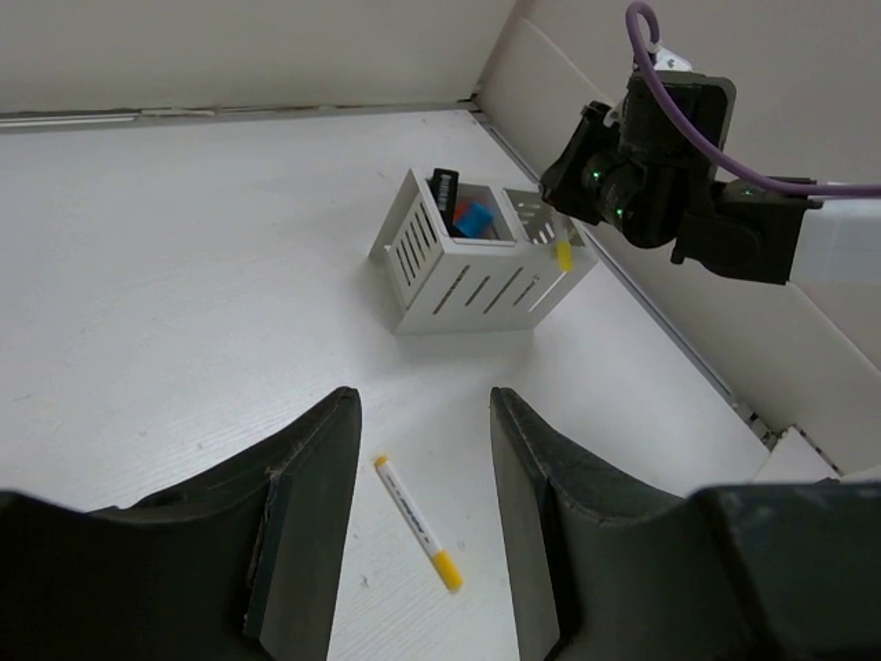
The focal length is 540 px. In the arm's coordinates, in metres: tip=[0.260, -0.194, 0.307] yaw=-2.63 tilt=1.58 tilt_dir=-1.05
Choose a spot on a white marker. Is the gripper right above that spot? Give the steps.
White marker: at (442, 561)
Going straight down, the gripper lands at: (258, 622)
Error right in the picture ≈ 0.134 m
Error up in the picture ≈ 0.057 m
Picture right, in the arm's axes = (cos(yaw), sin(yaw)) = (cos(-2.63), sin(-2.63)) = (-0.872, -0.490)
Picture up, in the arm's axes = (-sin(yaw), cos(yaw)) = (0.490, -0.872)
Move = error right × picture right + error up × picture up = 0.134 × (-0.872, -0.490) + 0.057 × (0.490, -0.872) = (-0.089, -0.115) m
New position = tip + move = (0.260, -0.194) + (-0.089, -0.115) = (0.171, -0.309) m
Length of the move = √((-0.089)² + (-0.115)²) = 0.145 m
Lined up (within 0.02 m)? 0.145 ≥ 0.02, so no
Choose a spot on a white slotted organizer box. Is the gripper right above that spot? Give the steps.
White slotted organizer box: at (500, 281)
Going straight down, the gripper lands at: (258, 622)
Error right in the picture ≈ 0.153 m
Error up in the picture ≈ 0.297 m
Picture right, in the arm's axes = (cos(yaw), sin(yaw)) = (cos(-2.63), sin(-2.63)) = (-0.872, -0.490)
Picture up, in the arm's axes = (-sin(yaw), cos(yaw)) = (0.490, -0.872)
Move = error right × picture right + error up × picture up = 0.153 × (-0.872, -0.490) + 0.297 × (0.490, -0.872) = (0.012, -0.334) m
New position = tip + move = (0.260, -0.194) + (0.012, -0.334) = (0.272, -0.528) m
Length of the move = √(0.012² + (-0.334)²) = 0.334 m
Lined up (within 0.02 m)? 0.334 ≥ 0.02, so no
